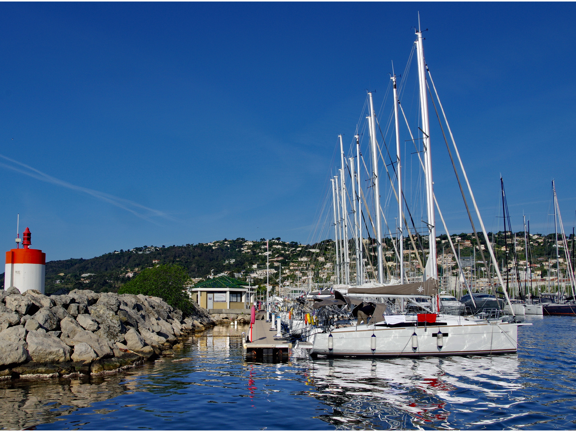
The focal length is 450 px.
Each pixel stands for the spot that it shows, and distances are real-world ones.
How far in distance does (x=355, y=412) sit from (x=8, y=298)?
717 inches

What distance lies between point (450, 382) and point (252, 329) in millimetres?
16252

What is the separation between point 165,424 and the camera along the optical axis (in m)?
12.7

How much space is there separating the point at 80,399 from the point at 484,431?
1260cm

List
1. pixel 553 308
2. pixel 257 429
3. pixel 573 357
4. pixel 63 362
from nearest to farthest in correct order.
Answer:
1. pixel 257 429
2. pixel 63 362
3. pixel 573 357
4. pixel 553 308

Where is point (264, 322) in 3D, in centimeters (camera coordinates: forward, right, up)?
(4317, -224, -1016)

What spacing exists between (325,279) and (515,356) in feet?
163

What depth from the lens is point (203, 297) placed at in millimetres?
68100

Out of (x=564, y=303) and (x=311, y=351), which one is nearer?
(x=311, y=351)

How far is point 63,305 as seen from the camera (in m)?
25.3

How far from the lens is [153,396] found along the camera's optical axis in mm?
15831

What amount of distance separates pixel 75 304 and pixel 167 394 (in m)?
12.1

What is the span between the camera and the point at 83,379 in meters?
18.3

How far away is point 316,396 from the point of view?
15923 mm

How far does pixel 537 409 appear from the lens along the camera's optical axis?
1448 cm

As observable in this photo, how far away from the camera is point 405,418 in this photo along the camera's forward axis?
13.3 metres

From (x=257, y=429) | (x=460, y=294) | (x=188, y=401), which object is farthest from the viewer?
(x=460, y=294)

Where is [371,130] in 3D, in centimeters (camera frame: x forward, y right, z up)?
(3511, 643, 655)

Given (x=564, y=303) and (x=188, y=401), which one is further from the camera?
(x=564, y=303)

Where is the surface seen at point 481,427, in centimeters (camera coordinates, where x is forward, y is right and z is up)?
(1280, 538, -588)

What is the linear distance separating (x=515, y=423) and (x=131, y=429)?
10.7 m

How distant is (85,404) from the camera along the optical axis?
14.5 metres

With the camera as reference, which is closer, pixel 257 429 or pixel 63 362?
pixel 257 429
